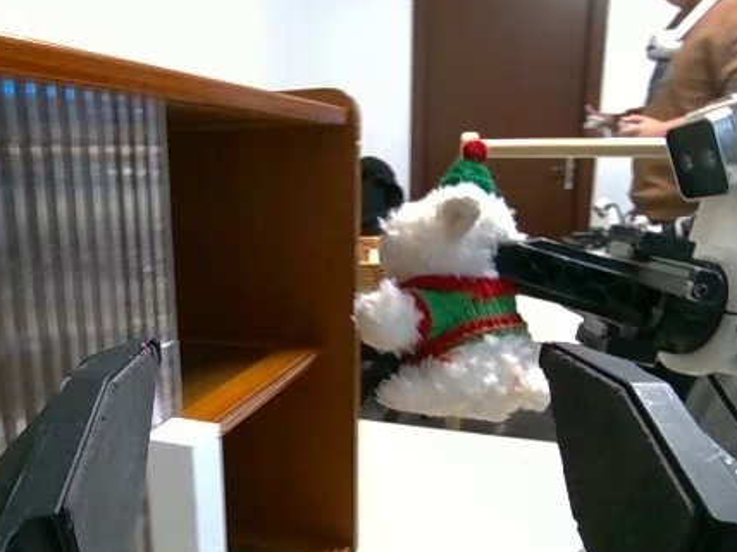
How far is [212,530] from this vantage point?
301 millimetres

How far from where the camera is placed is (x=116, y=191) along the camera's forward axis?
0.272 m

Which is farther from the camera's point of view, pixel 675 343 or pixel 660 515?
pixel 675 343

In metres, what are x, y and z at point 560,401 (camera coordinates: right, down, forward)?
(0.030, 0.020, 0.110)

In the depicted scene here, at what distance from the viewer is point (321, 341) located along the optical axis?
0.520 metres

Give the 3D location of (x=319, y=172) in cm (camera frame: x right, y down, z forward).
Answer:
(-3.7, -7.6, 51.1)

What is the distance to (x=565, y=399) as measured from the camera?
0.353ft

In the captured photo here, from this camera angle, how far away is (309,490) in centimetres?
55.9

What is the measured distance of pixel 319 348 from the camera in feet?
1.705

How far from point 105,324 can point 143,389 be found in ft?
0.614

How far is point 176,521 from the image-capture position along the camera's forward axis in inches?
10.98

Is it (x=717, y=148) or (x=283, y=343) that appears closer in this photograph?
(x=717, y=148)

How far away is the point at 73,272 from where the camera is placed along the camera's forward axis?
25.0 centimetres

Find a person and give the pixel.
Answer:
(705, 18)

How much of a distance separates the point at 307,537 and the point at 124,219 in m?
0.381

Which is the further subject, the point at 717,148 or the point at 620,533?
the point at 717,148

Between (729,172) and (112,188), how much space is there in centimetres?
25.3

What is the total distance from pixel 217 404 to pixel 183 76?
16.0 cm
